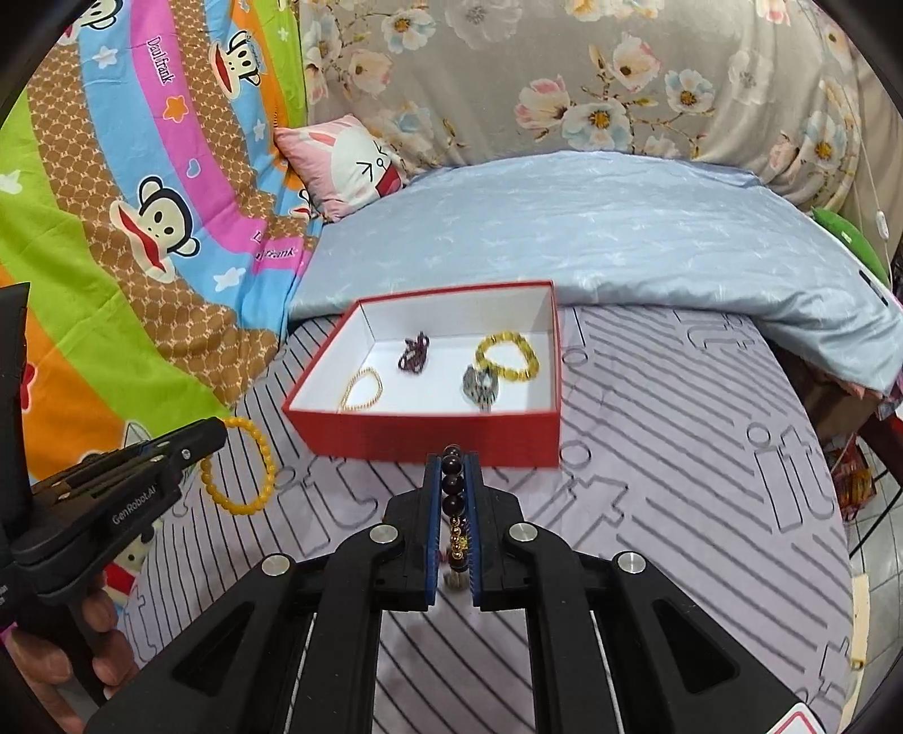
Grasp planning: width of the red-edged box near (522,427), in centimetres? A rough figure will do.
I'd put it at 24 cm.
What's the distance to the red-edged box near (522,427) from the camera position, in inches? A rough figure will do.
That's 9 in.
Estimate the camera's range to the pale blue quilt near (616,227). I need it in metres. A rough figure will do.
Roughly 0.49 m from the viewpoint.
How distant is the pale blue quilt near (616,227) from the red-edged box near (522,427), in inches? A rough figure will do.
18 in or so.
